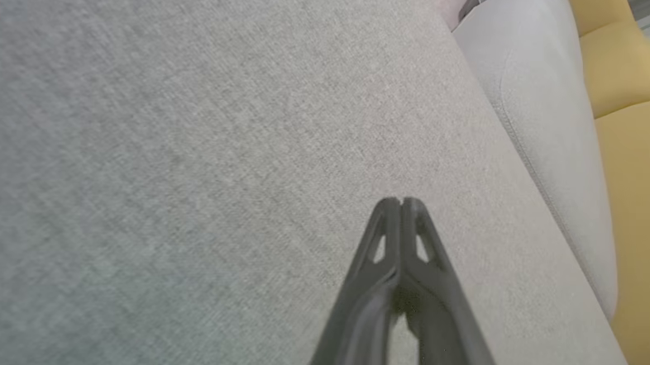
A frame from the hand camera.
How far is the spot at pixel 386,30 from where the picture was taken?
24.9cm
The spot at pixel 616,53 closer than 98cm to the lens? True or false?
false
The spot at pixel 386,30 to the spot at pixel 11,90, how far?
19.3cm
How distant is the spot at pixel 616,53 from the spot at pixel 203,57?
226.5cm
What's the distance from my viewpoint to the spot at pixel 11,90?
11.3cm
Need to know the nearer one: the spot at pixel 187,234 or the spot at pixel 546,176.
the spot at pixel 187,234
